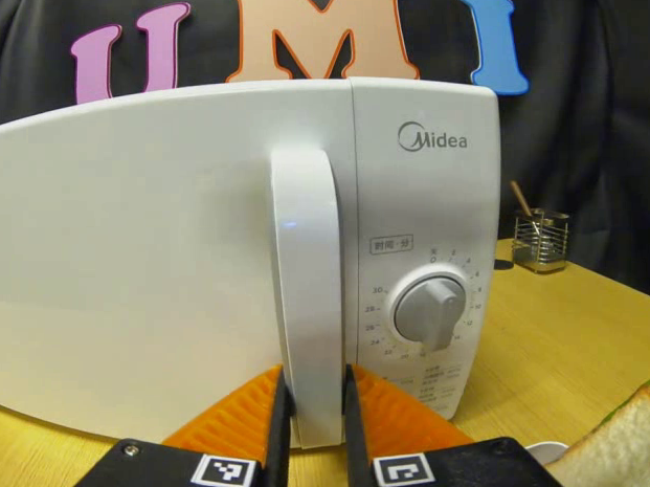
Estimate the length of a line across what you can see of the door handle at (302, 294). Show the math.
Physical span ≈ 2.1 cm
Edge pixels: (276, 297), (342, 292)
Span in pixels = √((342 − 276)² + (297 − 292)²) = 66 px
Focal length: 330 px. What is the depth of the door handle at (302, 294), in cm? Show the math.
Depth = focal length × physical span ÷ span in pixels = 330 × 2.1 ÷ 66 = 10.5 cm
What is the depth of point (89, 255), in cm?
12.5
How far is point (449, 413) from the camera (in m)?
0.177
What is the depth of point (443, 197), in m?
0.134
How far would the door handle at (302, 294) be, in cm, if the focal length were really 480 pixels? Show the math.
Depth = focal length × physical span ÷ span in pixels = 480 × 2.1 ÷ 66 = 15.3 cm
